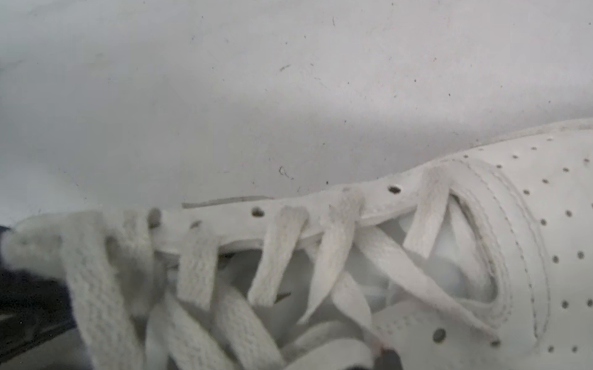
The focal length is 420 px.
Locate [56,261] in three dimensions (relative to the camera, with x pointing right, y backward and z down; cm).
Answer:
(-5.4, -11.2, 1.5)

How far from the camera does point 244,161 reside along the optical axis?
0.782 feet

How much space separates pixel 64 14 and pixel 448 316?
0.355m

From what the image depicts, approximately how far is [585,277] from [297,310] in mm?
85

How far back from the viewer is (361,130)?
21.5 centimetres

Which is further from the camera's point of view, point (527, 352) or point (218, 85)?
point (218, 85)

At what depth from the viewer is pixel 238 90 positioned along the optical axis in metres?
0.257

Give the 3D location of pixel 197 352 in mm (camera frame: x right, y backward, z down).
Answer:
(-20, -103, 34)

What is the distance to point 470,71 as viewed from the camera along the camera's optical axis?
201mm

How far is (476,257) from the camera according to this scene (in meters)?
0.123

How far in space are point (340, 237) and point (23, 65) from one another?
325 millimetres

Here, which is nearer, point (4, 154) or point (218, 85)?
point (218, 85)

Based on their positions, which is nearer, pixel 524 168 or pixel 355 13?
pixel 524 168

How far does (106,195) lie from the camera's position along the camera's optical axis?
0.268 m

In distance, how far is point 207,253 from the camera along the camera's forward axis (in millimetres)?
110

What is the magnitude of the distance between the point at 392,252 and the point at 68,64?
0.964 ft

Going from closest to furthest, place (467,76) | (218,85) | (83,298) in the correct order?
(83,298), (467,76), (218,85)

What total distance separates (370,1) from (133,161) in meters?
0.166

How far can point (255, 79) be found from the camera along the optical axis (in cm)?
25.5

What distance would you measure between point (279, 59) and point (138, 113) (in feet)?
0.313

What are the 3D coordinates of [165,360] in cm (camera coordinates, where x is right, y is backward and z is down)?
(-2.8, -10.7, 3.6)

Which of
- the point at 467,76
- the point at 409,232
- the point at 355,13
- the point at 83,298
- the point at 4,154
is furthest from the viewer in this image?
the point at 4,154

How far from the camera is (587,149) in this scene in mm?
127
